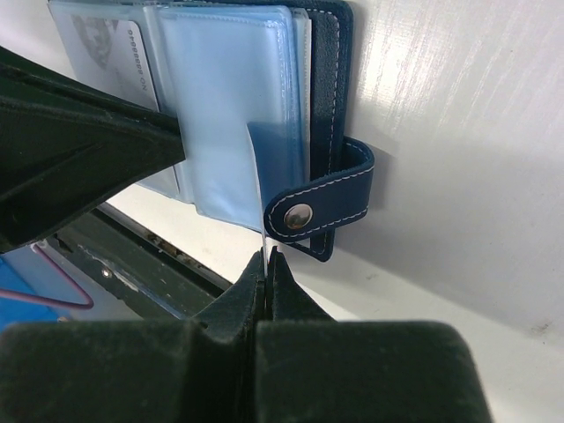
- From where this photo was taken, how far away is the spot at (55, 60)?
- Roughly 20 cm
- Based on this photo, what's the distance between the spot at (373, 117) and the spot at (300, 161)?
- Roughly 3 cm
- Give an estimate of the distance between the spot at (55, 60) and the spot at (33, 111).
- Roughly 12 cm
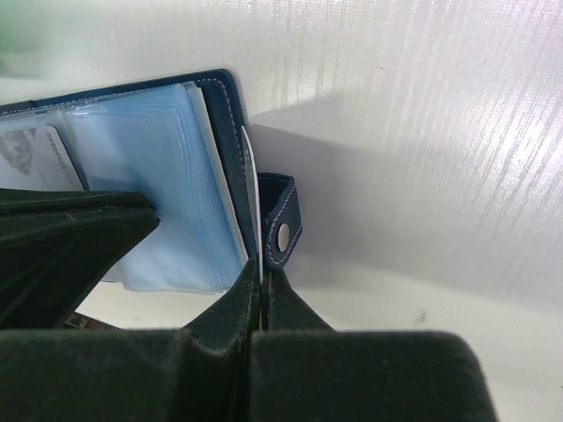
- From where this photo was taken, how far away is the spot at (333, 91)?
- Roughly 13 cm
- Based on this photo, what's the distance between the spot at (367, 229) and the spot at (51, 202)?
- Roughly 13 cm
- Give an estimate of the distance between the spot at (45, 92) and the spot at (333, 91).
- Roughly 13 cm
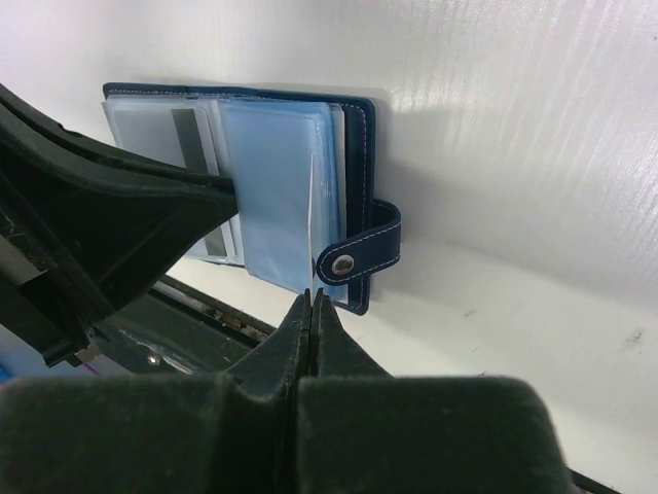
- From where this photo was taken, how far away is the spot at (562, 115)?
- Roughly 13 cm
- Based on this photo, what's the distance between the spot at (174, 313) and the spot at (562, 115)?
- Roughly 29 cm
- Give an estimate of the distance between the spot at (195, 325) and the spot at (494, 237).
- Roughly 23 cm
